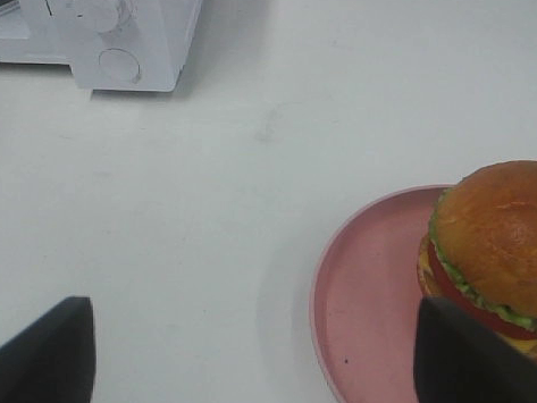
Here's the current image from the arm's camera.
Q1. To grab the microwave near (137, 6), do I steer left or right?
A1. left

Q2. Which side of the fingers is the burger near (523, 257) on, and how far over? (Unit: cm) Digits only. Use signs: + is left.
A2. -14.7

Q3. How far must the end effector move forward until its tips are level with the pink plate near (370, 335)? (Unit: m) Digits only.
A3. 0.214

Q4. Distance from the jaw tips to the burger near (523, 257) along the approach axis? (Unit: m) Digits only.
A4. 0.169

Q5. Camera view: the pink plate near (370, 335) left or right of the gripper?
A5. right

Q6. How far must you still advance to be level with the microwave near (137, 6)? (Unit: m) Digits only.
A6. 0.383

